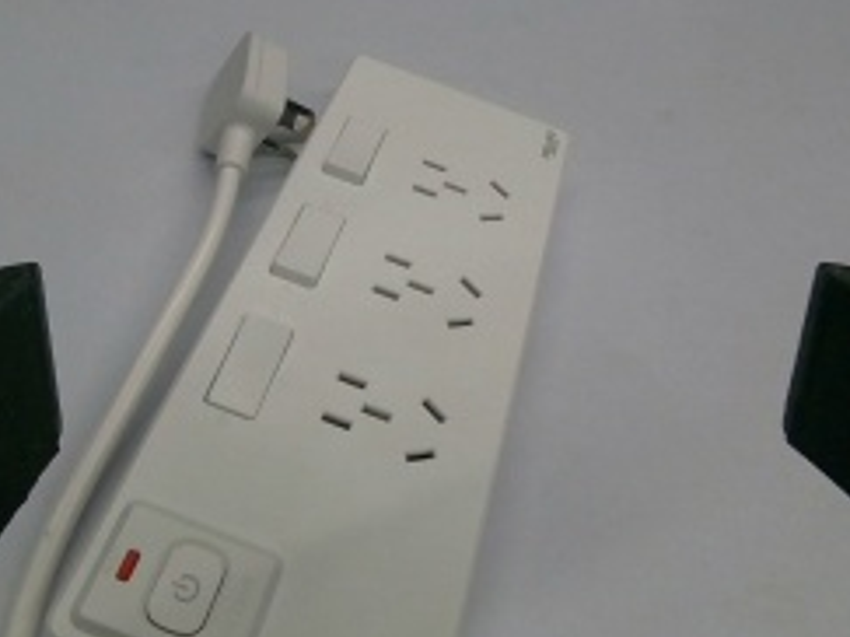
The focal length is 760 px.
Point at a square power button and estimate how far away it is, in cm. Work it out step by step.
Location: (180, 586)
Edges: (161, 578), (211, 603)
Apparent span = √((211 − 161)² + (603 − 578)²) = 56 px
Real span ≈ 1.2 cm
Depth = focal length × real span / apparent span = 760 × 1.2 / 56 = 16.3 cm
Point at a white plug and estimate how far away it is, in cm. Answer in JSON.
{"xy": [246, 92], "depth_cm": 24.4}
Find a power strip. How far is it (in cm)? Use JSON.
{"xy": [365, 390], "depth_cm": 20.0}
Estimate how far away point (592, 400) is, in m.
0.242
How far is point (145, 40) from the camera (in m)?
0.296
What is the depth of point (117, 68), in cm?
28.5
